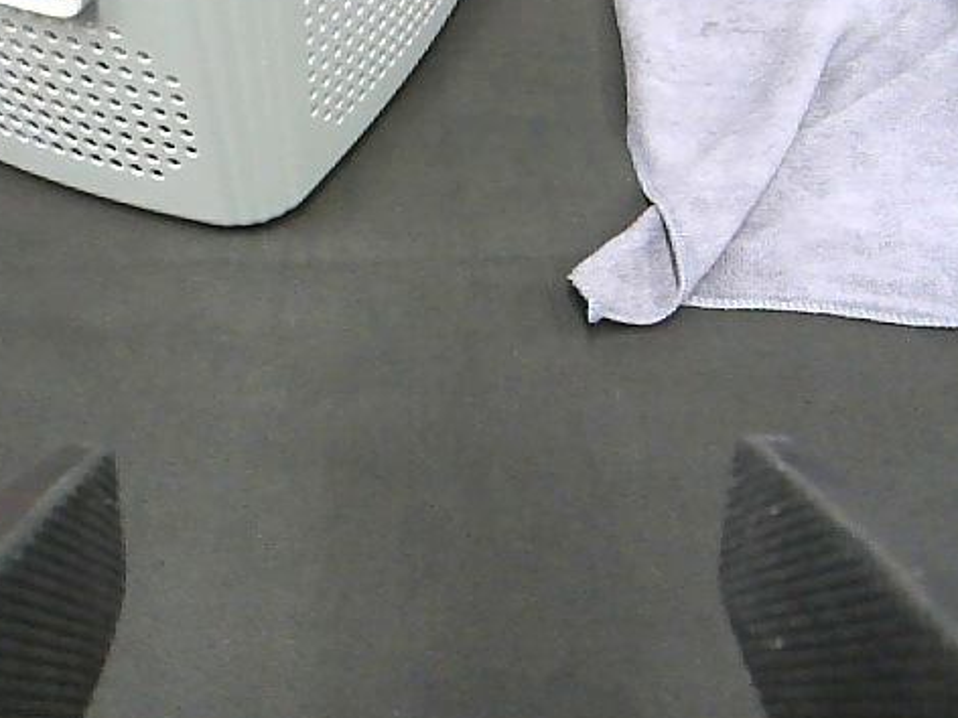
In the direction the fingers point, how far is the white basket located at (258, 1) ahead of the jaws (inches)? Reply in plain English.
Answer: Moving straight along its axis, the tool tip reaches the level of the white basket located at (258, 1) after 11.7 in.
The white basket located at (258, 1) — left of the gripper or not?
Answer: Yes
